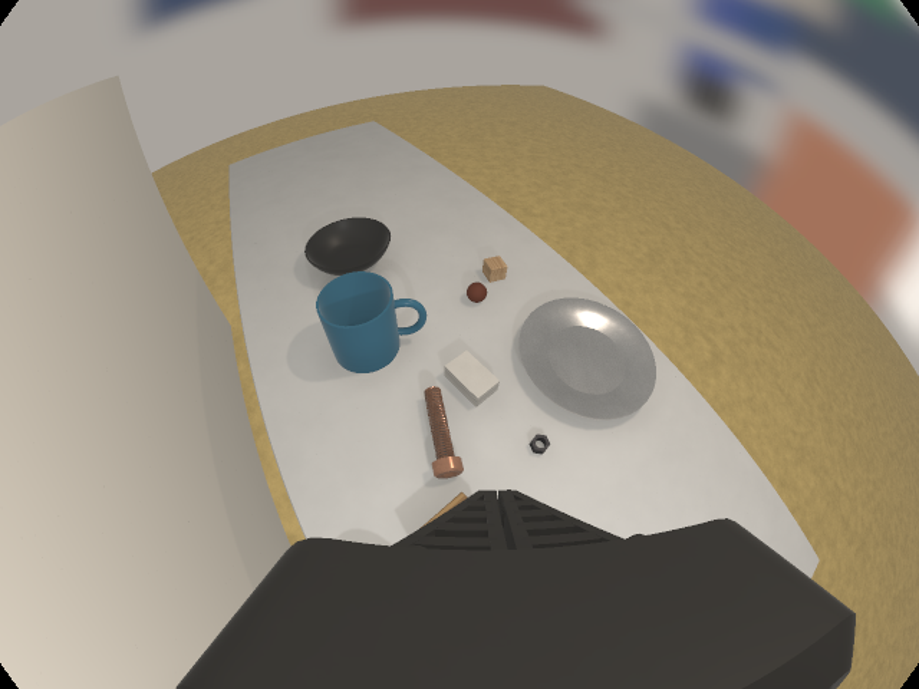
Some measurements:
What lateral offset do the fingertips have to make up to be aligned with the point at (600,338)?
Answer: right: 17.9 cm
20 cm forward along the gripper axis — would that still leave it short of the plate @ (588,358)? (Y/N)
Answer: Y
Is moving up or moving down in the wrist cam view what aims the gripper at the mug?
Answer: up
